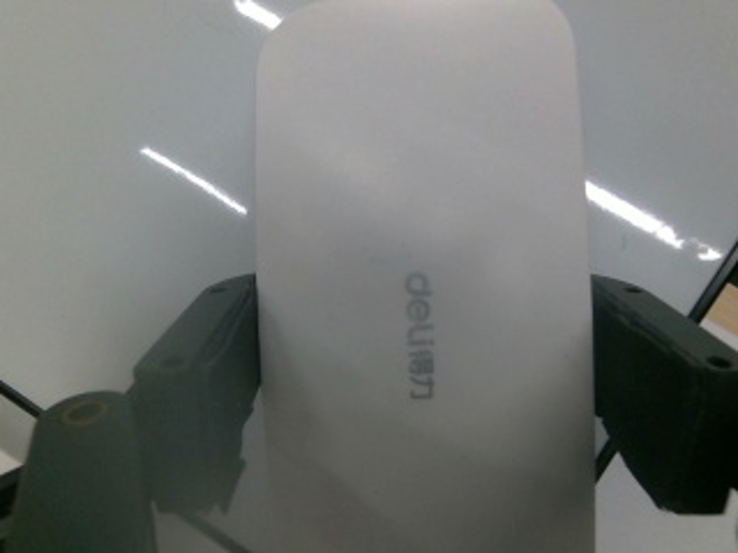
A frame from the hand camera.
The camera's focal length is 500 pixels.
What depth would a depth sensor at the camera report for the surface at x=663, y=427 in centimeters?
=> roughly 7.2 centimeters
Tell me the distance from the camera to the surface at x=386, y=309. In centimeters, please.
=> roughly 8.5 centimeters
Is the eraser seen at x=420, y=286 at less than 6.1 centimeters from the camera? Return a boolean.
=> false
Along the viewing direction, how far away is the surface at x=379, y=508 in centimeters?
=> roughly 8.7 centimeters
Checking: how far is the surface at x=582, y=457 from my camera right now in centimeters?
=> roughly 8.6 centimeters
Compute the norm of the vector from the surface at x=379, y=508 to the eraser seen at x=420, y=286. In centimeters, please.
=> roughly 3.9 centimeters
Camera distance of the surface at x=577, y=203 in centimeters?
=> roughly 8.6 centimeters
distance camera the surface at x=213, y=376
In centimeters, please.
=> roughly 7.1 centimeters
